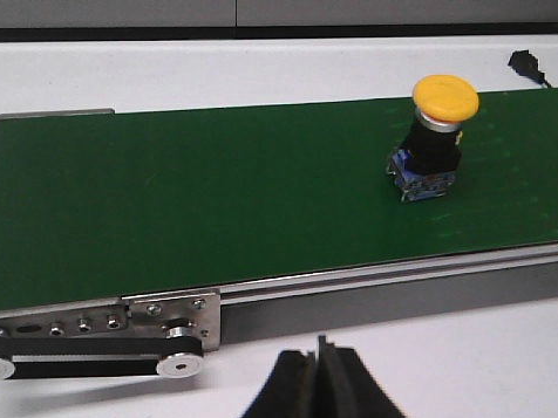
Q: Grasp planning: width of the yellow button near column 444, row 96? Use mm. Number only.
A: 37
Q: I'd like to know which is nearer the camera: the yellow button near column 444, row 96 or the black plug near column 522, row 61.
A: yellow button
